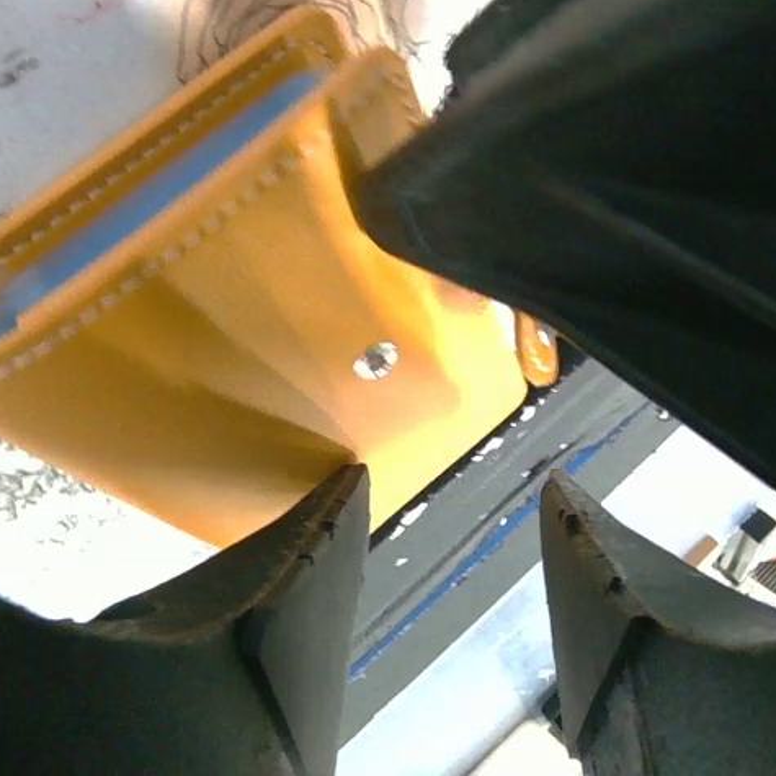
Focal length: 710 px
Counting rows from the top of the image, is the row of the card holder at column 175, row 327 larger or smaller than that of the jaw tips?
smaller
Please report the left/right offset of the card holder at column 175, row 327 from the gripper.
3.6 cm left
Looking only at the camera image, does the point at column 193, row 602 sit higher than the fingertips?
no
